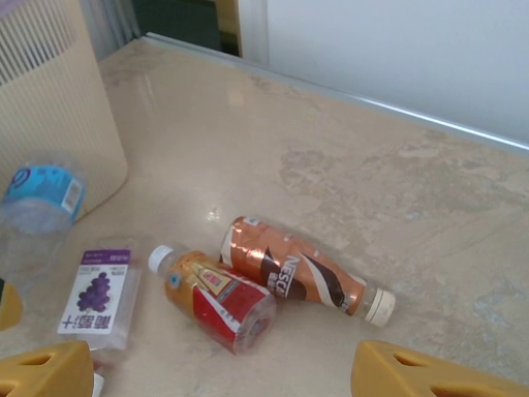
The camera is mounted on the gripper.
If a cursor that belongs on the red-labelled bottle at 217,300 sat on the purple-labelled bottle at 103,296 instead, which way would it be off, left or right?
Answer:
left
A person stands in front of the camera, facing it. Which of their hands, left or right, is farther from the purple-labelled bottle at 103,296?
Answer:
left
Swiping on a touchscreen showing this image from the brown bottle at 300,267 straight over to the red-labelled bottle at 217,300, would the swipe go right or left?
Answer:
left
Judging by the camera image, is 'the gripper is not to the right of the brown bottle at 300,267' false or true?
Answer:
true
